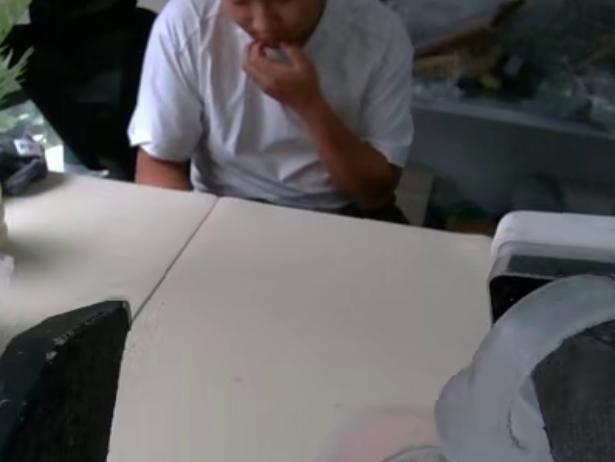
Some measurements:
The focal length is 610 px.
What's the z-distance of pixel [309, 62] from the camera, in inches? 35.3 in
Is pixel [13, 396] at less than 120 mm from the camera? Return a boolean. true
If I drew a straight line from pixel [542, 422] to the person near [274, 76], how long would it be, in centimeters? 83.8 cm
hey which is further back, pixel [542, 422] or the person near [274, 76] the person near [274, 76]
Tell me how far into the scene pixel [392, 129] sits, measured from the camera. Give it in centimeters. 97.6 cm
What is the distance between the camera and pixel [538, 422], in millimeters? 97 mm
